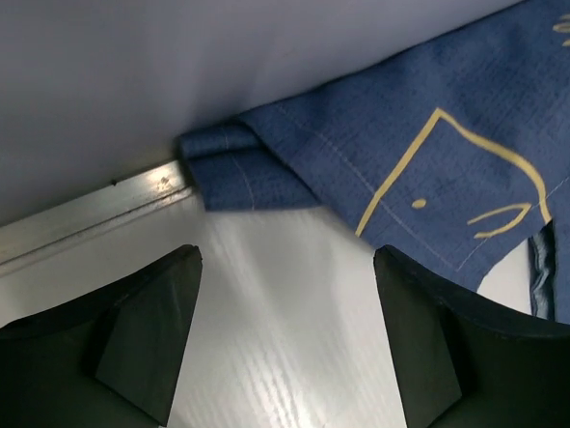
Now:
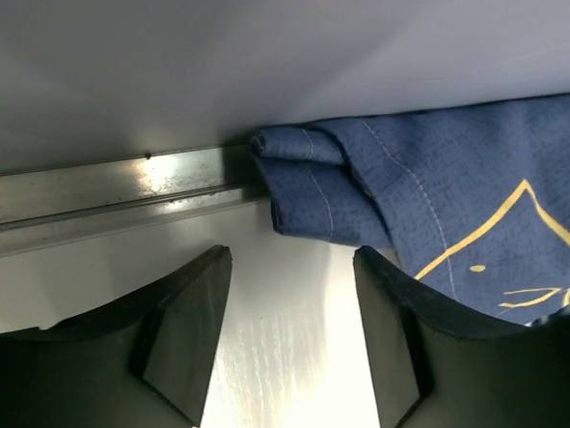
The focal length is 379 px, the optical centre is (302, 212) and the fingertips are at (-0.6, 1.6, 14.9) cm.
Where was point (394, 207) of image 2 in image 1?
[307, 166]
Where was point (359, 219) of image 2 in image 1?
[277, 183]
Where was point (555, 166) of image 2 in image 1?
[470, 88]
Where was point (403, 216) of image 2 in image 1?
[319, 172]
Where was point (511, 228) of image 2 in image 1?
[431, 156]
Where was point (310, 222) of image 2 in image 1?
[227, 195]
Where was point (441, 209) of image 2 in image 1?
[353, 157]
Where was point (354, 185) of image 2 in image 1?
[273, 158]
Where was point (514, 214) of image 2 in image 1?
[431, 143]
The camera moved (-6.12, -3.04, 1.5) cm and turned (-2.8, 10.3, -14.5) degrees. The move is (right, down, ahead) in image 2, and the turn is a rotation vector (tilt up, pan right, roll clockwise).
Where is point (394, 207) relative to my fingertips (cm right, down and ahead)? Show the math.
Same point in image 1: (307, 166)
Lens distortion: small
Corrected for the turn = (307, 166) rotated by (2.8, -10.3, 14.5) degrees = (253, 141)
Parallax in x = 253 - 394 = -141 px
Pixels from centre = 253 - 302 = -49 px
Depth = (focal length · move right - pixels from centre · move ahead) / parallax = (379 · (-6.12) - (-49) · 1.5) / (-141) = (-2319.48 - (-73.5)) / (-141) = -2245.98 / (-141) = 15.9 cm
Right of the camera = (x - centre x) · depth / focal length = (394 - 302) · 15.9 / 379 = 3.9 cm
Down from the camera = (y - centre y) · depth / focal length = (207 - 212) · 15.9 / 379 = -0.2 cm
Offset = (right, down, depth) - fingertips = (3.9, -0.2, 15.9) - (-0.6, 1.6, 14.9) = (4.5, -1.8, 1.0) cm
Between the fingers? no
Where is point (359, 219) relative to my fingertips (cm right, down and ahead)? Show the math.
Same point in image 1: (277, 183)
Lens distortion: small
Corrected for the turn = (277, 183) rotated by (2.8, -10.3, 14.5) degrees = (218, 149)
Parallax in x = 218 - 359 = -141 px
Pixels from centre = 218 - 302 = -84 px
Depth = (focal length · move right - pixels from centre · move ahead) / parallax = (379 · (-6.12) - (-84) · 1.5) / (-141) = (-2319.48 - (-126)) / (-141) = -2193.48 / (-141) = 15.6 cm
Right of the camera = (x - centre x) · depth / focal length = (359 - 302) · 15.6 / 379 = 2.3 cm
Down from the camera = (y - centre y) · depth / focal length = (219 - 212) · 15.6 / 379 = 0.3 cm
Offset = (right, down, depth) - fingertips = (2.3, 0.3, 15.6) - (-0.6, 1.6, 14.9) = (2.9, -1.3, 0.7) cm
Between the fingers? maybe
